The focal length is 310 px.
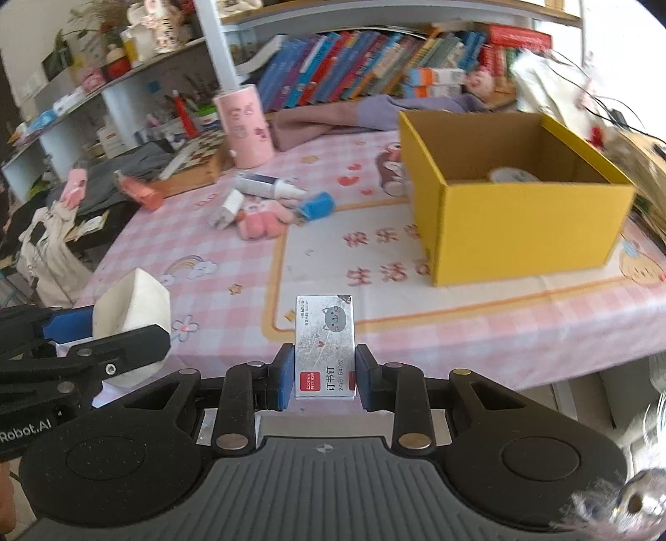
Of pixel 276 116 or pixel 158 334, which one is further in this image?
pixel 276 116

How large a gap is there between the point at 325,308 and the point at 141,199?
56.3cm

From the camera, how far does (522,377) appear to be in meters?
0.310

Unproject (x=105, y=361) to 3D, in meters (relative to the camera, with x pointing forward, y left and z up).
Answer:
(0.093, 0.081, -0.032)

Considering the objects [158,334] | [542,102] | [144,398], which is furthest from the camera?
[542,102]

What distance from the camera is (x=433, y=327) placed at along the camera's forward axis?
272 millimetres

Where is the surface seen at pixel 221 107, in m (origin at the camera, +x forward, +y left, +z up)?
(0.497, 0.188, 0.316)

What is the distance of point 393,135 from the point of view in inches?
23.18

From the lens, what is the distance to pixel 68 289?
0.646m

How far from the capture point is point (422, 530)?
0.112ft

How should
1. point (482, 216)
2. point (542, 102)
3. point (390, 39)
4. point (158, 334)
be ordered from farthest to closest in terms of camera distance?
point (390, 39)
point (542, 102)
point (482, 216)
point (158, 334)

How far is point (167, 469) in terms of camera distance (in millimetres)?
44

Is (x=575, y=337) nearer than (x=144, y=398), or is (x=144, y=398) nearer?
(x=144, y=398)

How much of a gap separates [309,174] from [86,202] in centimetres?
60.5

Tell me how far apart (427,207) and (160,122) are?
3.025 ft

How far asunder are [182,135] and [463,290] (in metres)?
0.894

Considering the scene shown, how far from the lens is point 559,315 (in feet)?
0.805

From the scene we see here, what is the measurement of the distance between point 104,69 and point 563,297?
1156 millimetres

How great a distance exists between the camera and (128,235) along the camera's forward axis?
0.515 m

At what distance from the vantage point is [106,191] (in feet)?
1.964

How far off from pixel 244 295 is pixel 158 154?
1.816 feet

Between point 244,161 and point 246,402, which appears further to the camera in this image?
point 244,161

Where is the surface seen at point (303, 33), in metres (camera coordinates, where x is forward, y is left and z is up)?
(0.704, 0.054, 0.713)
